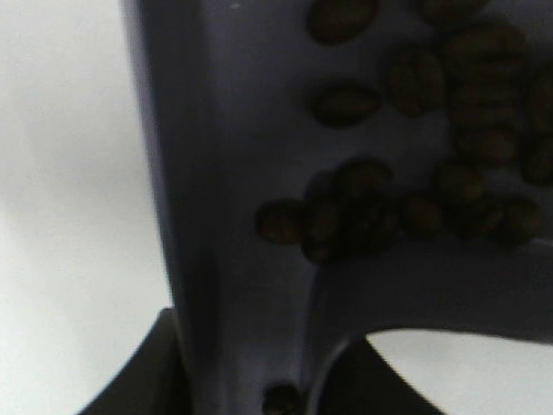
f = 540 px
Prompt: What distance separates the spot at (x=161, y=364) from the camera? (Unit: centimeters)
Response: 9.1 centimeters

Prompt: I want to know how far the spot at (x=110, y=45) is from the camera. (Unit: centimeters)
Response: 11.8 centimeters

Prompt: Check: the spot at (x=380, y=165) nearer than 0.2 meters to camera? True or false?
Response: true

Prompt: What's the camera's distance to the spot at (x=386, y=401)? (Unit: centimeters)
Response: 8.2 centimeters

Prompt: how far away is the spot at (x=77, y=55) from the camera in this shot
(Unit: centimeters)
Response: 12.1 centimeters

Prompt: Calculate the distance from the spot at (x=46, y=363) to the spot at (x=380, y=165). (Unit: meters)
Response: 0.144 meters

